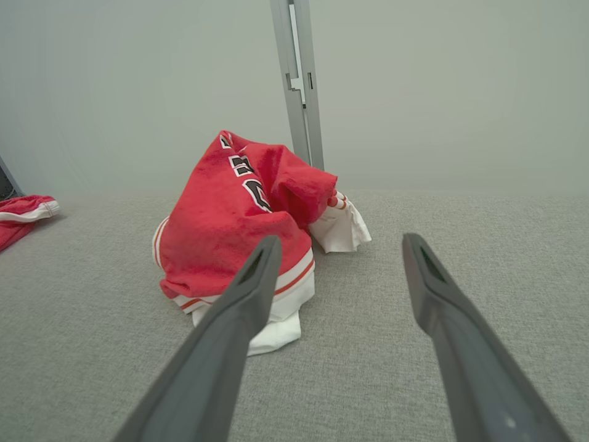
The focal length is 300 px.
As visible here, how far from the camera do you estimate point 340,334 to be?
22.3 cm

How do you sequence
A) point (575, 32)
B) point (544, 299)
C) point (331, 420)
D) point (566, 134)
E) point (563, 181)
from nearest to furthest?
point (331, 420), point (544, 299), point (575, 32), point (566, 134), point (563, 181)

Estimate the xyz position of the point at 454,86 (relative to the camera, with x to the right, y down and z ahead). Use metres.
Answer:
(0.336, -0.284, 0.601)

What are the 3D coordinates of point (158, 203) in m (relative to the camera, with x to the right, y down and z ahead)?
(-0.202, -0.026, 0.478)

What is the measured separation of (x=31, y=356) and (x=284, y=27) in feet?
2.193

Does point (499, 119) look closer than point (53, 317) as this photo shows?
No

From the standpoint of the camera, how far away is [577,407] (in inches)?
6.01

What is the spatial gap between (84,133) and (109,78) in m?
0.199

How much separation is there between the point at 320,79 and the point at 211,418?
0.710 metres

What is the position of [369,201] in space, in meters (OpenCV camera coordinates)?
(0.102, -0.026, 0.400)

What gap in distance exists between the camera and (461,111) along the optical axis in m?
0.621

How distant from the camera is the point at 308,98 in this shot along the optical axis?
2.301ft

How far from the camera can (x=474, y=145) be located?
64.9 centimetres

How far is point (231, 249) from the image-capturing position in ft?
0.684

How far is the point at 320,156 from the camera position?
2.512 feet

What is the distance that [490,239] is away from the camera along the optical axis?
289 millimetres

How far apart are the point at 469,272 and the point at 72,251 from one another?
1.440ft

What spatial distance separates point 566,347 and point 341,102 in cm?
61.9

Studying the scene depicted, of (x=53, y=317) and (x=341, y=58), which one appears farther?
(x=341, y=58)

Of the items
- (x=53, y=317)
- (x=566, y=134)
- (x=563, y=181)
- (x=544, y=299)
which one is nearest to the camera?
(x=544, y=299)

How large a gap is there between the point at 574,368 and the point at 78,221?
0.579 m

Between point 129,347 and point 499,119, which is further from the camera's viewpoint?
point 499,119

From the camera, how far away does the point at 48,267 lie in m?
0.366
